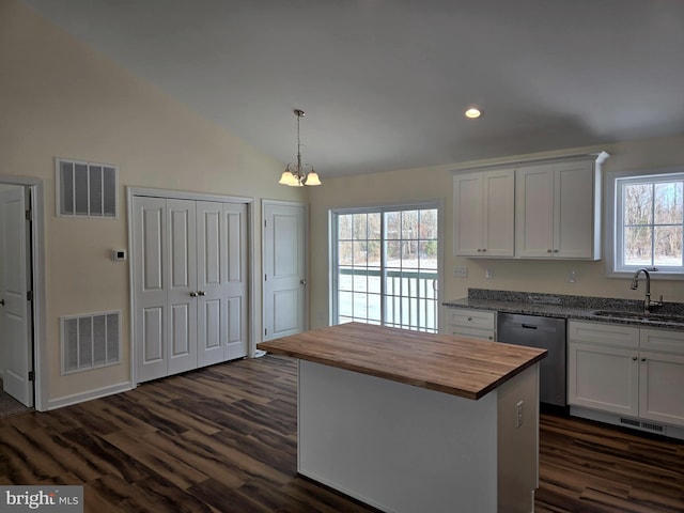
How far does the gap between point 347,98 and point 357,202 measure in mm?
1985

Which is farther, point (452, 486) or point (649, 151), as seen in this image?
point (649, 151)

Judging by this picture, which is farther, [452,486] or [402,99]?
[402,99]

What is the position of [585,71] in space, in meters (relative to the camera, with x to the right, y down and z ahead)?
(1.72, -1.31, 3.20)

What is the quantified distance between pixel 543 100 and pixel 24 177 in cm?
439

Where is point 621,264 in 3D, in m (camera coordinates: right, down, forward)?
(2.56, 0.07, 4.16)

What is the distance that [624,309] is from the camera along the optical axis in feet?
13.4

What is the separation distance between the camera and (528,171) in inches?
169

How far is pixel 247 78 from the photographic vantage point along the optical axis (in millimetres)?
4184

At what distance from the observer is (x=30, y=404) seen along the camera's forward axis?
13.5ft

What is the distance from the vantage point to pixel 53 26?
13.0 ft

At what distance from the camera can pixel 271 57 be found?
377 cm

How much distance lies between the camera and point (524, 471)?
238 cm

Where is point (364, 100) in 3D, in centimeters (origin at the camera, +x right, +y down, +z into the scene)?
(21, -143, 418)

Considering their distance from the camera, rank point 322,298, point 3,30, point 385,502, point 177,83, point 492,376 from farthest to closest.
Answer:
point 322,298 > point 177,83 > point 3,30 > point 385,502 > point 492,376

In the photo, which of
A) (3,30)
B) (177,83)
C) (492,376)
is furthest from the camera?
(177,83)

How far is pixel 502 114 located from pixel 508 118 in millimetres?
73

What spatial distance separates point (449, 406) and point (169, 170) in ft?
13.0

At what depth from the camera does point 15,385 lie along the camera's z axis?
433 centimetres

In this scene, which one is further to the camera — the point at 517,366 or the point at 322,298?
the point at 322,298

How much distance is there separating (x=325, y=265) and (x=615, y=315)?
11.9 ft

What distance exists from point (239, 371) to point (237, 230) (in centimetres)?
171

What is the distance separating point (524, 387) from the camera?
2.38 metres
